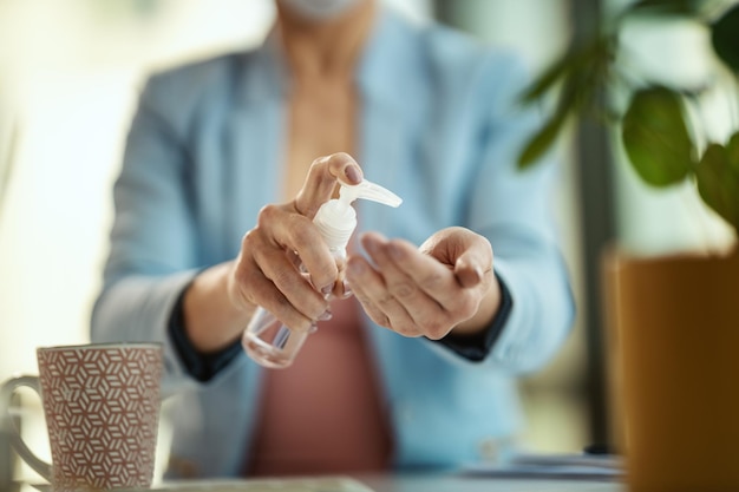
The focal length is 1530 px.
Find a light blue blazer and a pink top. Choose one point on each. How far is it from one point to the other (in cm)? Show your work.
Light blue blazer: at (406, 152), depth ≈ 170.8 cm
Pink top: at (324, 406), depth ≈ 162.1 cm
Offset across the image ≈ 28.9 cm
Depth offset = 170.8 − 162.1 = 8.7 cm
Total distance = √(offset across the image² + depth offset²) = √(28.9² + 8.7²) = 30.2 cm
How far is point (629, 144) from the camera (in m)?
1.099
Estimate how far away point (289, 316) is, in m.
1.169
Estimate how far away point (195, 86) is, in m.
1.757
